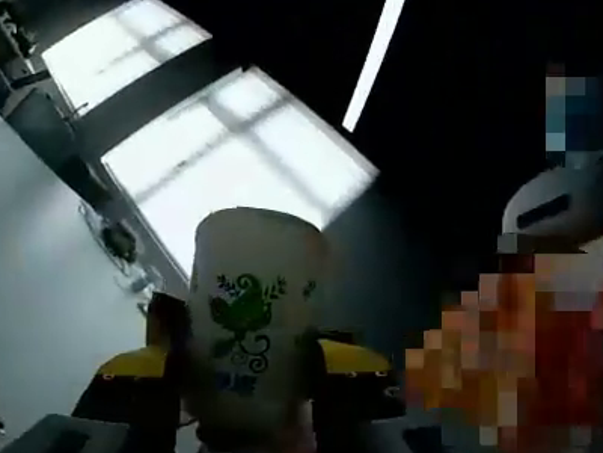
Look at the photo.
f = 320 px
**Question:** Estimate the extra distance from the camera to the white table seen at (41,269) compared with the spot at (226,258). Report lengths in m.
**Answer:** 0.38 metres.

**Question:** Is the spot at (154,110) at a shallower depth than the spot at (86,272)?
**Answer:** No.

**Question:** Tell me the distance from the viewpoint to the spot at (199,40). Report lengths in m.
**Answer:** 3.04 metres.

